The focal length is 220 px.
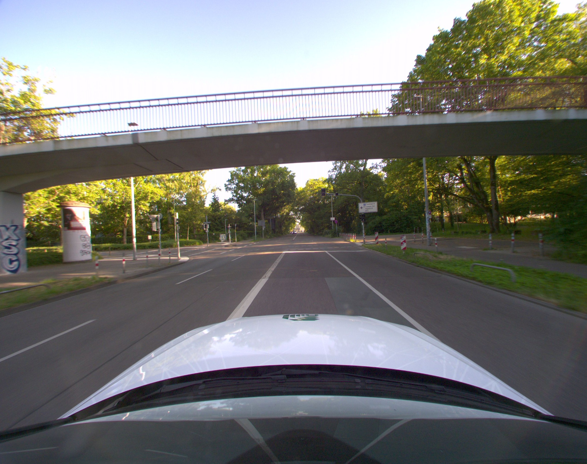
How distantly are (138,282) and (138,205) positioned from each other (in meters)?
35.1

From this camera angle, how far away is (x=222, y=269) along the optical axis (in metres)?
9.91

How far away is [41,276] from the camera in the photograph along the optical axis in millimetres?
9685

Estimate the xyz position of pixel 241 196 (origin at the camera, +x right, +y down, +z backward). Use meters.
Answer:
(-14.88, -8.82, -58.38)

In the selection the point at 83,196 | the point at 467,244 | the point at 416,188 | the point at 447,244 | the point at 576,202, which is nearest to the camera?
the point at 576,202

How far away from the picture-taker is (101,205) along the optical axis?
3337cm

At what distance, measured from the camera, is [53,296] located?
21.4ft

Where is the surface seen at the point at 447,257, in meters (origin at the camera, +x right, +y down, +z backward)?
(6.97, 1.21, -10.21)

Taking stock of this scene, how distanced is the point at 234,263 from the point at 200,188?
116ft

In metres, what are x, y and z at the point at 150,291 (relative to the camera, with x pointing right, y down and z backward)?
(-4.46, 1.81, -6.64)

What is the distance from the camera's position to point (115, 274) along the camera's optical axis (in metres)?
9.83

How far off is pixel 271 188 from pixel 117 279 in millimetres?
40585

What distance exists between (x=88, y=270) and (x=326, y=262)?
11859 mm

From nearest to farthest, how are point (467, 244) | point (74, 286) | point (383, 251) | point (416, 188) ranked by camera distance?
point (74, 286), point (383, 251), point (467, 244), point (416, 188)

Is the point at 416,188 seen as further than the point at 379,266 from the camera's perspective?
Yes

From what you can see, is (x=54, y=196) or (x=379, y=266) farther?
(x=54, y=196)

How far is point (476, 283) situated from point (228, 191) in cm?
5419

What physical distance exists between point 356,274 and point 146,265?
11883 millimetres

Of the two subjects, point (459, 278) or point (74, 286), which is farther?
point (74, 286)

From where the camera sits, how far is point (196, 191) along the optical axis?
42.2 meters

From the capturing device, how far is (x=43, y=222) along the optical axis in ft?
56.3

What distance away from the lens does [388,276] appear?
277 inches

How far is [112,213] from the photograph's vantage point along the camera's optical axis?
40358 millimetres
